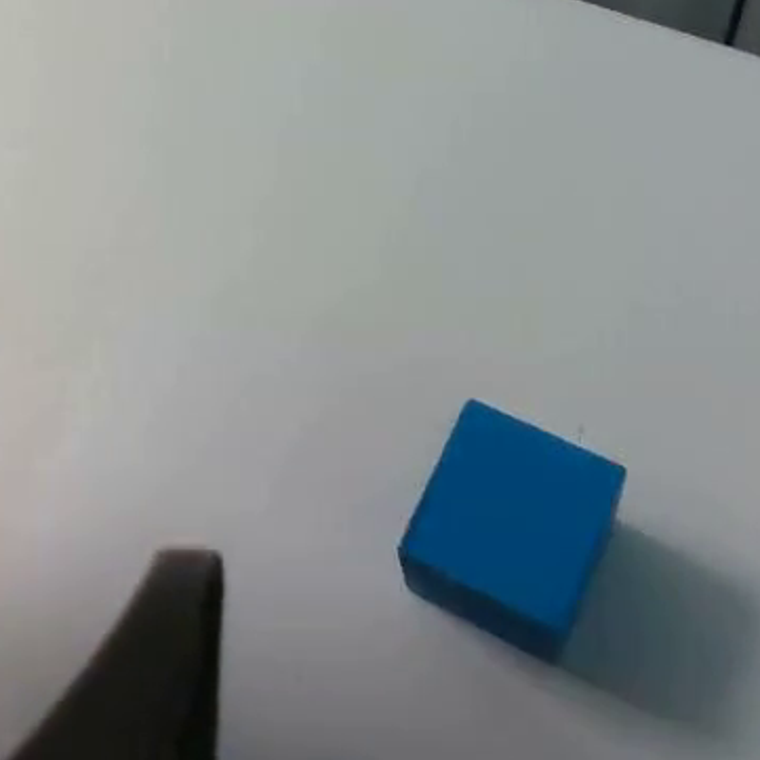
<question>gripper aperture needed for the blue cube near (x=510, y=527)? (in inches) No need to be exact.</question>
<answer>2 inches</answer>
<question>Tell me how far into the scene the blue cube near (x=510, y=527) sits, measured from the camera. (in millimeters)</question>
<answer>360 millimeters</answer>
